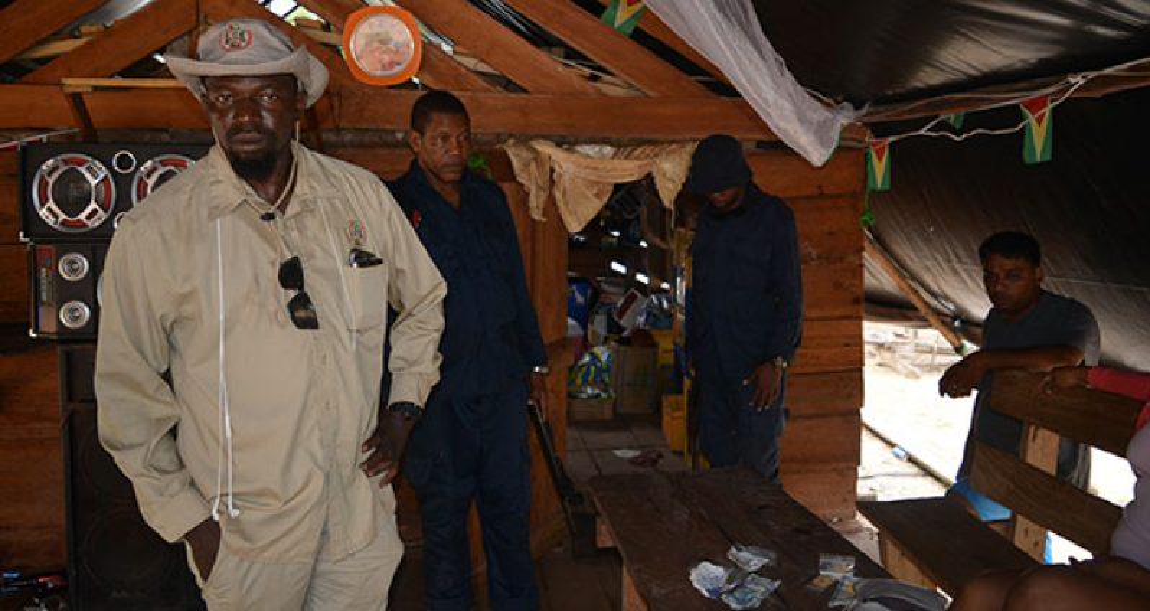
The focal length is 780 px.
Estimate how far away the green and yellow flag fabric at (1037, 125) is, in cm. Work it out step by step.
Endpoints: (1037, 96), (1039, 163)
Physical size ≈ 26.7 cm
Apparent size = √((1039 − 1037)² + (163 − 96)²) = 67 px
Distance from the camera = focal length × physical size ÷ apparent size = 780 × 26.7 ÷ 67 = 310.8 cm
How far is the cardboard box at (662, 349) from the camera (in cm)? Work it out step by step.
Endpoints: (660, 328), (660, 365)
Physical size ≈ 33.7 cm
Apparent size = 365 − 328 = 37 px
Distance from the camera = focal length × physical size ÷ apparent size = 780 × 33.7 ÷ 37 = 710.4 cm
